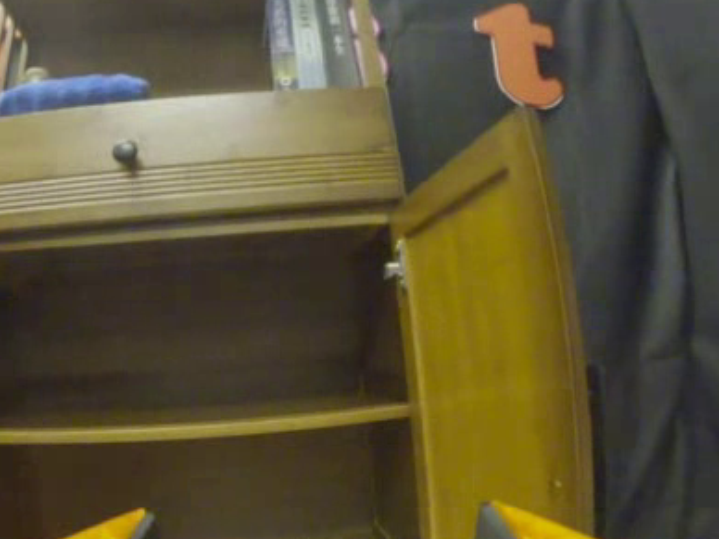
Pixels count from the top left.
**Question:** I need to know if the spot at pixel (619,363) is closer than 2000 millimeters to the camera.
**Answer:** yep

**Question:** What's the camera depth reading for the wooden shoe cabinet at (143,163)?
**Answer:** 561 millimeters

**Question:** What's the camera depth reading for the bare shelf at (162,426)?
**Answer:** 564 millimeters

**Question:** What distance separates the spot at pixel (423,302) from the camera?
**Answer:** 555 millimeters

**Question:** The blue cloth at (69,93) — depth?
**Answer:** 582 millimeters

